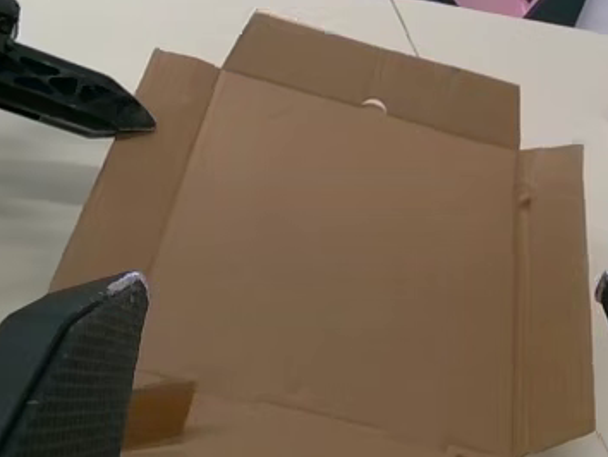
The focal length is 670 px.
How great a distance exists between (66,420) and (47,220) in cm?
28.1

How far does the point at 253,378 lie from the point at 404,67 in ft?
0.657

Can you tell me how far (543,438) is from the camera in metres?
0.293

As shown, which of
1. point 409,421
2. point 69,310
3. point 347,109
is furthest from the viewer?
point 347,109

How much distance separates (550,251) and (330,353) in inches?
4.95

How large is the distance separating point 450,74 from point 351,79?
5.8 centimetres

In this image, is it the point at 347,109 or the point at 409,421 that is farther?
the point at 347,109

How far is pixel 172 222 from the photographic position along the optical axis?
0.329 m

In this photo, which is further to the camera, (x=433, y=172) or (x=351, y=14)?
(x=351, y=14)

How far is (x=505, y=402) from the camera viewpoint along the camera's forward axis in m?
0.306

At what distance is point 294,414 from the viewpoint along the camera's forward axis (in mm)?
288

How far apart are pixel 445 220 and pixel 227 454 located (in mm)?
165

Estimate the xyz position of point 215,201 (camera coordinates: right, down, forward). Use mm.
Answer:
(-45, -13, 339)

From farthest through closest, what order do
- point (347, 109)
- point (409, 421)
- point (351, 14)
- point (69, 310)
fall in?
1. point (351, 14)
2. point (347, 109)
3. point (409, 421)
4. point (69, 310)

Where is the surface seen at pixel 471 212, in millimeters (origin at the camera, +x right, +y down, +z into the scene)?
(90, -9, 359)

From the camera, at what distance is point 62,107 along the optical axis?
32.6 centimetres

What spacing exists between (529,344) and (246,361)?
0.444 feet

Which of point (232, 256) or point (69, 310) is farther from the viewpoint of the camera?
point (232, 256)

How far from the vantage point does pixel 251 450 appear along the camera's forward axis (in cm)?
27.3

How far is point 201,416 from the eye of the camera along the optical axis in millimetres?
278

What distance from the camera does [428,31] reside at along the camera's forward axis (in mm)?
646

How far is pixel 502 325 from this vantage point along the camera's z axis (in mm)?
326

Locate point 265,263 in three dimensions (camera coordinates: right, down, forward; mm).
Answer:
(-19, 17, 326)
